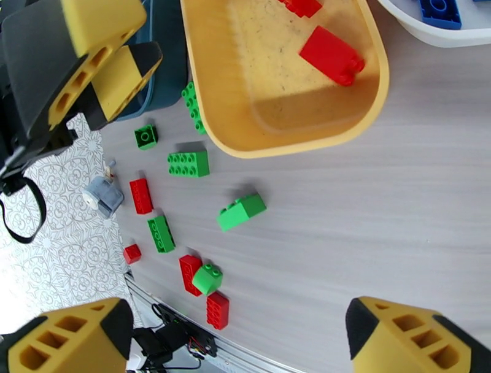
Sideways, where's the yellow tub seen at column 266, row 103 compared to the fingertips, in m? Number only. Count right as positive.
0.021
Is the red lego seen at column 324, row 51 leftwards compared to the claw? Answer yes or no.
No.
Measure how far the green lego seen at column 246, row 207 is from the gripper's fingertips. [m] Number only.
0.178
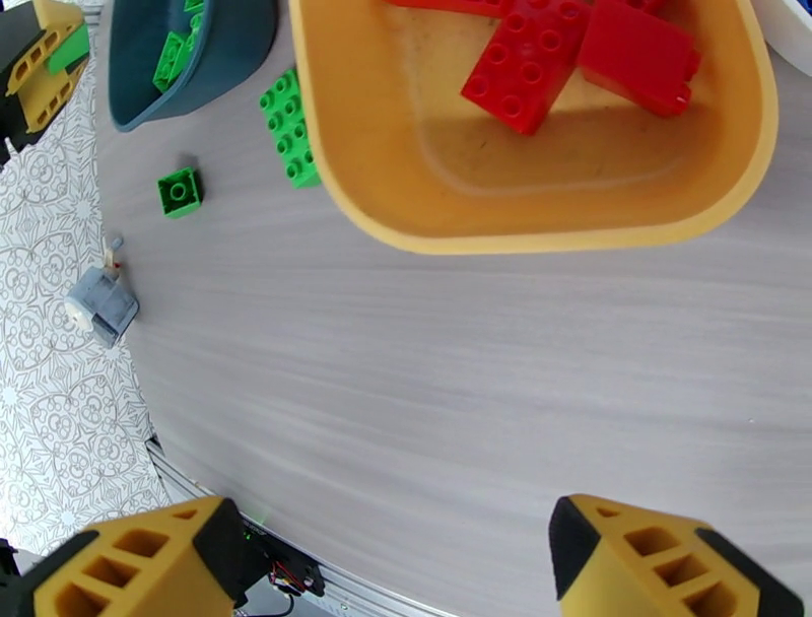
Sideways, where's the green brick seen at column 179, row 189 compared to the fingertips, in m? Number only. Positive means right.
-0.180
Measure how far the yellow container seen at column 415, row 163 is from the gripper's fingertips. [m] Number only.
0.150
